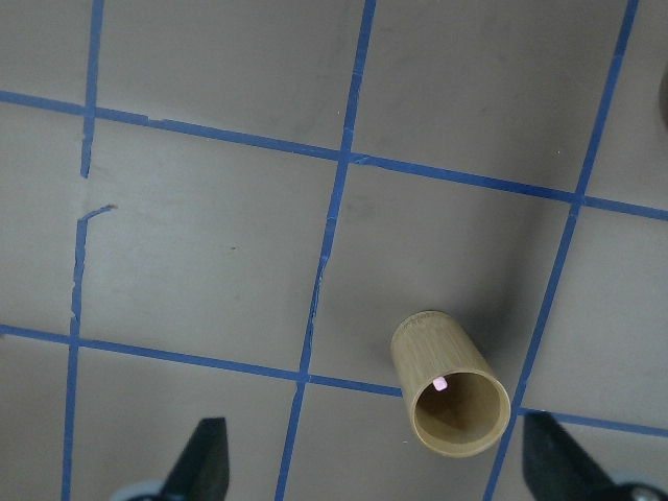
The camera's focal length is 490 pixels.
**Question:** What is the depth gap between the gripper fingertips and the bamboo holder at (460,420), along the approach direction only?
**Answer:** About 27.0 cm

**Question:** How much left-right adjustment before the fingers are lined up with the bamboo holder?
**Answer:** Right 10.1 cm

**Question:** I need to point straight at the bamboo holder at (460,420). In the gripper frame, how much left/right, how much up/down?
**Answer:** Right 10.1 cm, down 12.7 cm

